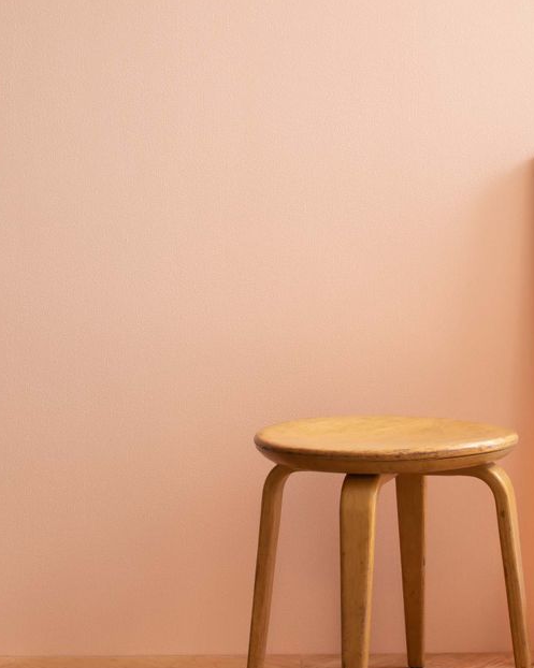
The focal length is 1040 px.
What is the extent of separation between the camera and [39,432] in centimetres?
199

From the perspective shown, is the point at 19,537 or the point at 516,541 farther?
the point at 19,537

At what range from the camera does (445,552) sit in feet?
6.49

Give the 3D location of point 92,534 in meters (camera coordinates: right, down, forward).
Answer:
(-0.33, 0.37, 1.99)

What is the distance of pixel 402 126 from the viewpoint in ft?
6.34

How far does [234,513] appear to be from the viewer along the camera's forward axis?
6.49ft

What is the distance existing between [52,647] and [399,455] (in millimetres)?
882

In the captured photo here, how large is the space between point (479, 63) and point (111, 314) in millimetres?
838

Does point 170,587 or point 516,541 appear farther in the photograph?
point 170,587

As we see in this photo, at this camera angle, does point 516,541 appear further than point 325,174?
No

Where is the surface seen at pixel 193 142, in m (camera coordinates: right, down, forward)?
(-0.14, -0.36, 1.94)

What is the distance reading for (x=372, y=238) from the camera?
1949 millimetres

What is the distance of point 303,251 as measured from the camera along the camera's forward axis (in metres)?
1.95

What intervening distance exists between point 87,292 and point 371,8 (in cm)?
76

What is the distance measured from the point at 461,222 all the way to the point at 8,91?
0.89 m

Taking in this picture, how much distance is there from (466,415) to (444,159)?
0.48m

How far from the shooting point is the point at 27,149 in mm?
1959

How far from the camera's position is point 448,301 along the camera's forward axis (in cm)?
195

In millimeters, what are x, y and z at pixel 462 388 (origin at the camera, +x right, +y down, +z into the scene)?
(368, 102, 1958)

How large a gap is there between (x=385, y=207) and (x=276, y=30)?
39 cm

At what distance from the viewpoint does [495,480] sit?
1602mm
